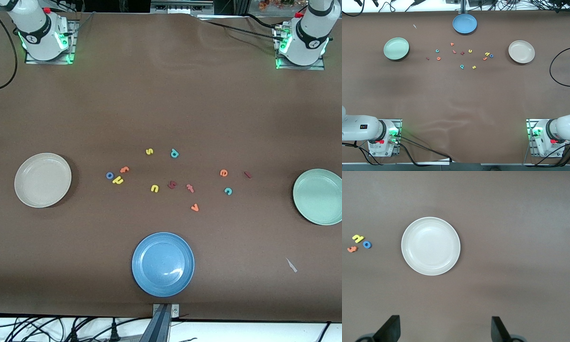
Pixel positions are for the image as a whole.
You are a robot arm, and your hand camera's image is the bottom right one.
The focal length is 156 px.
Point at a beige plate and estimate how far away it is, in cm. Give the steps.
Position in the image: (431, 246)
Endpoints: (401, 246), (460, 246)
Apparent size = 460 − 401 = 59 px
Physical size ≈ 20.1 cm
Depth = focal length × physical size / apparent size = 156 × 20.1 / 59 = 53.1 cm
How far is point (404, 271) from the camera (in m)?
0.57
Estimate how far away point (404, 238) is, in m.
0.52
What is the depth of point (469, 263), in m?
0.56
